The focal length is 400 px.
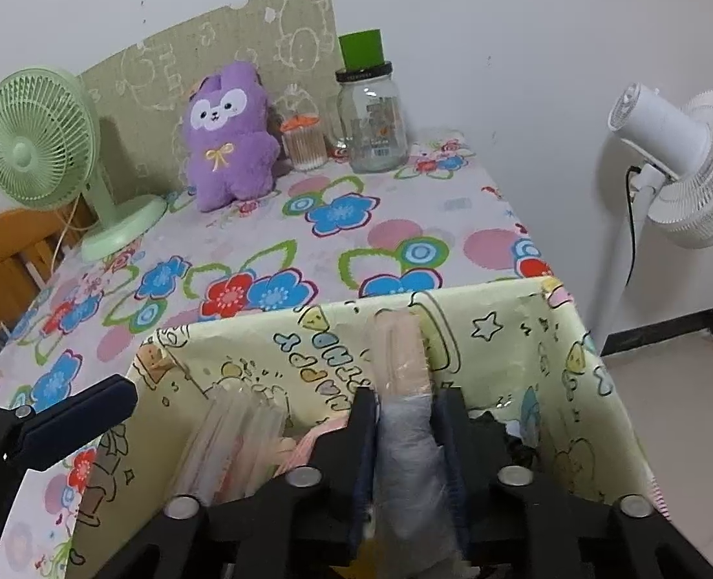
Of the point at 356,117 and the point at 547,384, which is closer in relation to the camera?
the point at 547,384

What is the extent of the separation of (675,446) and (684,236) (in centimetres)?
67.0

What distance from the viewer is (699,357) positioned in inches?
35.20

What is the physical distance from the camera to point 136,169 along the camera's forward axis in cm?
64.1

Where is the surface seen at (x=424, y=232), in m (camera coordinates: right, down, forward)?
(0.065, -0.055, 0.379)

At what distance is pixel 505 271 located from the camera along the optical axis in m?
0.31

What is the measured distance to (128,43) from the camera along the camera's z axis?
0.49 meters

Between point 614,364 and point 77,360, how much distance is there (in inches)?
49.20

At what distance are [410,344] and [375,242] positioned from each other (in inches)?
10.46

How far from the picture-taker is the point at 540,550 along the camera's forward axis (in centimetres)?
5.1

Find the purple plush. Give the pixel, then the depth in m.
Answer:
[229, 136], 0.500 m

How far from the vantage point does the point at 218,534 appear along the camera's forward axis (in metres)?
0.07

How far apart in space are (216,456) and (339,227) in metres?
0.30

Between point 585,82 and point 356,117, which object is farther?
point 585,82

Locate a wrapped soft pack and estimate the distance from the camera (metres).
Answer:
(403, 375), 0.116 metres

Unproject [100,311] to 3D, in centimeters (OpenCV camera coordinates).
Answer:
(-31.2, 2.4, 41.1)

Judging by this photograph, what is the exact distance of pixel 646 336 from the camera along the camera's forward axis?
0.96 meters

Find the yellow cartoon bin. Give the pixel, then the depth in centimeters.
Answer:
(545, 336), 15.2 centimeters

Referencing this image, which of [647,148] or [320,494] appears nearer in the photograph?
[320,494]

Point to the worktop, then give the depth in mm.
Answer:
[345, 220], 429 mm

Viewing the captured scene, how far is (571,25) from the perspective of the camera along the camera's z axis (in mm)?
476
